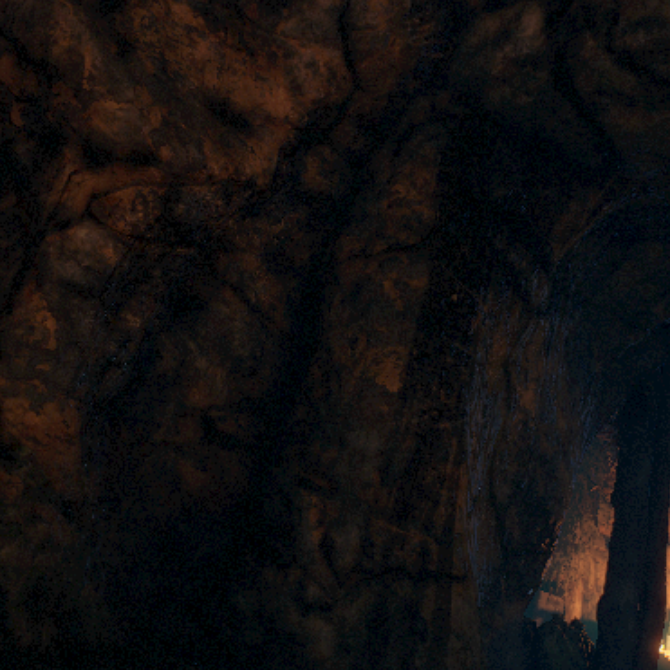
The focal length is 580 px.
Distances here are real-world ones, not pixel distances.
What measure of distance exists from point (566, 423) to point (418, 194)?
3271mm

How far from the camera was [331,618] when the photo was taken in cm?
407

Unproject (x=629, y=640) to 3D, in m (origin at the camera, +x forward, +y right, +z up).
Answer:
(7.27, 3.00, -3.10)

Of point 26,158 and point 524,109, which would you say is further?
point 524,109

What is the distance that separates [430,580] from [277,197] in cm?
300

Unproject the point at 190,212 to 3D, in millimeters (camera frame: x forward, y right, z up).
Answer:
(3919, -1030, 877)

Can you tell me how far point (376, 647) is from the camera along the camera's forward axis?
4.18 metres

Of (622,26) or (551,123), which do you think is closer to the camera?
(622,26)

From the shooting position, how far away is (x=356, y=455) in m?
4.31

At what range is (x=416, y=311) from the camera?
14.9ft

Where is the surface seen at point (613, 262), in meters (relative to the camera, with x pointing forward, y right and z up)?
(6.73, 2.94, 0.85)

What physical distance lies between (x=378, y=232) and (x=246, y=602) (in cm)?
289

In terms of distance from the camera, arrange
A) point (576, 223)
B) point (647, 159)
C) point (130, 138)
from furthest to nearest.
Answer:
point (576, 223), point (647, 159), point (130, 138)

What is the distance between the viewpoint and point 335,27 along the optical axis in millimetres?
4177

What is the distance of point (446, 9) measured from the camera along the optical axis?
4.74m

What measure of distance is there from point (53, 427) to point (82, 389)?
15.5 inches

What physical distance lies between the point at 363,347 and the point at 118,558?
2236 mm

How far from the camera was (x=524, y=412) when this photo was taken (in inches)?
236

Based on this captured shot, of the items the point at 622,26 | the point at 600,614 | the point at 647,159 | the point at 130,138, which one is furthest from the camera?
the point at 600,614

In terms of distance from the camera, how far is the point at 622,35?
169 inches

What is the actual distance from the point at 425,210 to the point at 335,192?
2.80ft

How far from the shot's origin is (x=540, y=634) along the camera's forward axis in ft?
24.8

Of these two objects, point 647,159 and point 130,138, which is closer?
point 130,138
